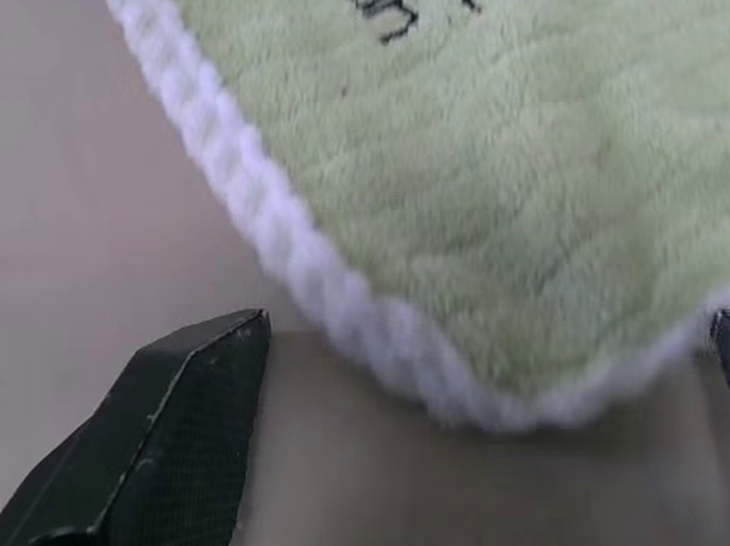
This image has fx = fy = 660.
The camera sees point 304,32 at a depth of 4.5 in.
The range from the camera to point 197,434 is 3.0 in.
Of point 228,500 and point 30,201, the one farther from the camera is point 30,201.
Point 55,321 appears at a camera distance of 4.1 in.
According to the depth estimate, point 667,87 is 4.4 in from the camera.
